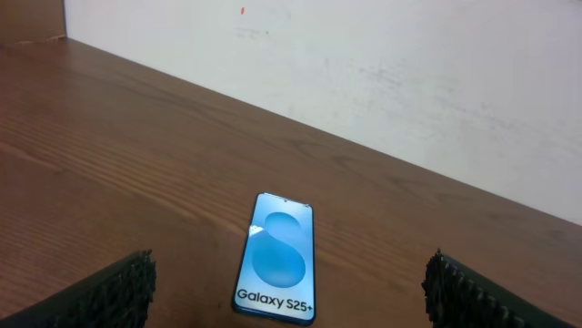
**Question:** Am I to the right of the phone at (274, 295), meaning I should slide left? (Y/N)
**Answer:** Y.

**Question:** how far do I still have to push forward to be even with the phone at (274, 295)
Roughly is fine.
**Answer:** About 11 cm along the axis.

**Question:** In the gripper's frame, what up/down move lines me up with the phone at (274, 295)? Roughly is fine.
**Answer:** You'd move 15 cm down.

